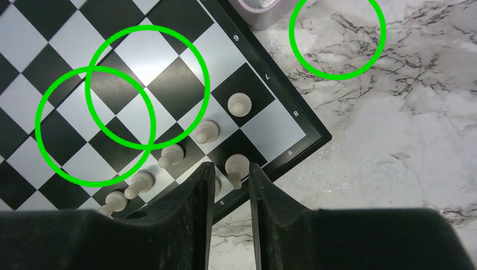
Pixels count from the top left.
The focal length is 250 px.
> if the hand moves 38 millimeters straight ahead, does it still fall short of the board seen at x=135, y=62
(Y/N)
Y.
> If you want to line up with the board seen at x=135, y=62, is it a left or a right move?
Left.
